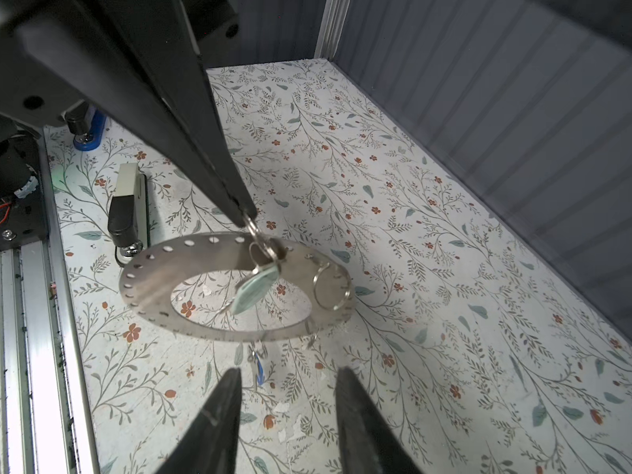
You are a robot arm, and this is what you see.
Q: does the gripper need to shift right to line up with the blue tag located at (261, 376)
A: nope
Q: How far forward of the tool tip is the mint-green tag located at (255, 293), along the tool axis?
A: 4 cm
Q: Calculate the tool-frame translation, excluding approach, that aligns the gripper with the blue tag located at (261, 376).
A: 3 cm left, 19 cm down
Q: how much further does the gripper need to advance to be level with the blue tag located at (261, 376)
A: 14 cm
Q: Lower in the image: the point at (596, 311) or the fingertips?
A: the fingertips
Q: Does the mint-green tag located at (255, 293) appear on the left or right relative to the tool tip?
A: left
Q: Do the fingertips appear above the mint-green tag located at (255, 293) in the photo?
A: nope
